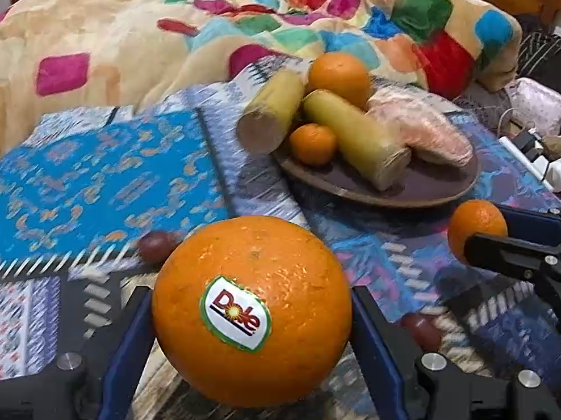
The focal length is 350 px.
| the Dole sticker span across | 0.02 m |
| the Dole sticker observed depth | 0.09 m |
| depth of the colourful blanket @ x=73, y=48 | 0.50 m |
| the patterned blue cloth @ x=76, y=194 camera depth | 0.24 m |
